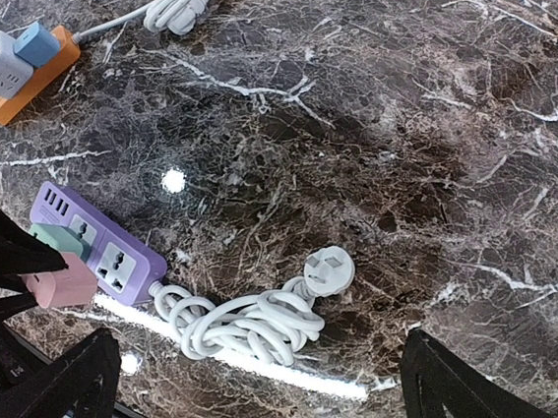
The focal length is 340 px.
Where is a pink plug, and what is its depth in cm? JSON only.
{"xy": [61, 285], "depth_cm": 18.8}
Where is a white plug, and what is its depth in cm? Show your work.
Pixel: (329, 268)
Opposite edges: (303, 278), (354, 265)
Size in pixels = sqrt((354 - 303)**2 + (278 - 265)**2) = 53 px
Actual size ~ 3.6 cm
Distance = focal length * actual size / size in pixels = 340 * 3.6 / 53 = 23.1 cm
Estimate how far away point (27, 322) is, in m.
0.304
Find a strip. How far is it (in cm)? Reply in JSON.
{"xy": [104, 260], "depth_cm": 26.6}
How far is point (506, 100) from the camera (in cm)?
25.5
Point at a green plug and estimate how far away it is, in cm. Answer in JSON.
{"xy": [57, 238], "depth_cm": 23.8}
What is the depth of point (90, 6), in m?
0.387
